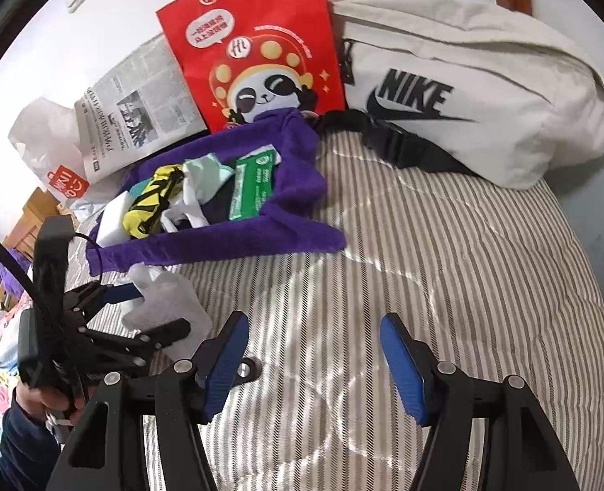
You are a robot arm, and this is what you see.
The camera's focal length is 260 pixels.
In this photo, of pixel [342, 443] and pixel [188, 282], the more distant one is pixel [188, 282].
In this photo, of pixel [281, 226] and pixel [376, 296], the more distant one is pixel [281, 226].
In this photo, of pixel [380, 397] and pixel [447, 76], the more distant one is pixel [447, 76].
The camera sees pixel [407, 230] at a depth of 21.5cm.
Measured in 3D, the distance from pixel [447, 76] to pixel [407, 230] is 16.4cm.
